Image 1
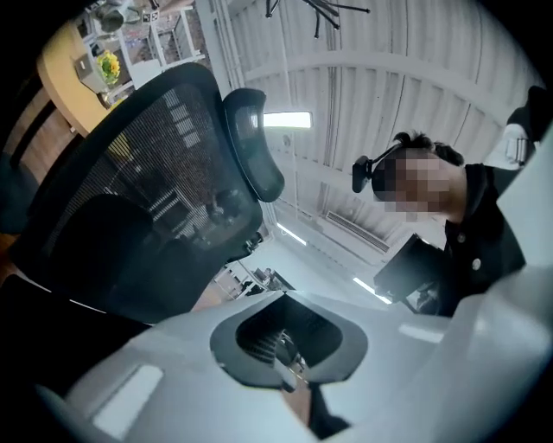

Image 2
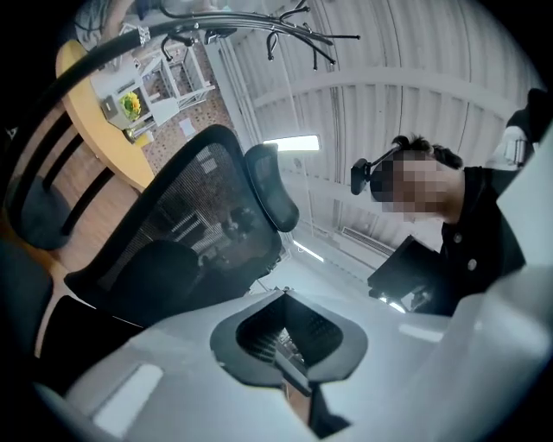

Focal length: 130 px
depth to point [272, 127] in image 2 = 2.09 m.
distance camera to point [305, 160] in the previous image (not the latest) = 2.12 m.
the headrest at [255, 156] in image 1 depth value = 0.33 m.
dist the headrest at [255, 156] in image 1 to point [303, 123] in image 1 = 1.35 m.
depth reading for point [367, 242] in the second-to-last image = 2.05 m.
